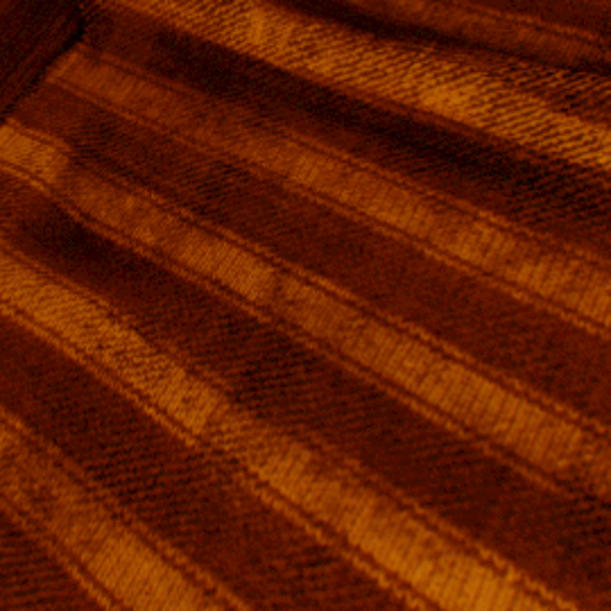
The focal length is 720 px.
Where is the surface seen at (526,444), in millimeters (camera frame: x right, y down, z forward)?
(217, 132, 870)

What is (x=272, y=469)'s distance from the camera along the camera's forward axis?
855 millimetres

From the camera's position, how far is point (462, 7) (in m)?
1.07

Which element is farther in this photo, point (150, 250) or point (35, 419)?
point (150, 250)

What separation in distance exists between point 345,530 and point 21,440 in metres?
0.39

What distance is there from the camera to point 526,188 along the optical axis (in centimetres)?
97

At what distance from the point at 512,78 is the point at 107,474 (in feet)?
2.31

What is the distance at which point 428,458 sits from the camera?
0.87 meters

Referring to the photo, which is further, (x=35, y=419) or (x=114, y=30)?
(x=114, y=30)

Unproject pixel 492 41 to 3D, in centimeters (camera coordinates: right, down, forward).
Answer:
(26, -37, 104)

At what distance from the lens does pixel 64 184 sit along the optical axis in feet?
3.35

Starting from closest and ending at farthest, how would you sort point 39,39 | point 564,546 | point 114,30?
point 564,546
point 114,30
point 39,39

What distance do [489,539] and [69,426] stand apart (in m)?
0.47

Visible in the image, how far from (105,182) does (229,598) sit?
0.56 metres

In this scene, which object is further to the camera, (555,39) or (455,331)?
(555,39)

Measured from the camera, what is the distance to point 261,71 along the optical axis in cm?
104

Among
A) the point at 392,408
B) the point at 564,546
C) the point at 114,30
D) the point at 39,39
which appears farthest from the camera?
the point at 39,39

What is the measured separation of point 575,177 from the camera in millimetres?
956

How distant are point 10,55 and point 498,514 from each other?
1.00 meters

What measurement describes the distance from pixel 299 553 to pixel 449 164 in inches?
20.0

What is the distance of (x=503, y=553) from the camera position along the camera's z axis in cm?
81

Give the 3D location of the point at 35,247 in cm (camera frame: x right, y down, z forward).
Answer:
(-39, -8, 99)

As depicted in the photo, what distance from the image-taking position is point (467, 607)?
0.78 meters
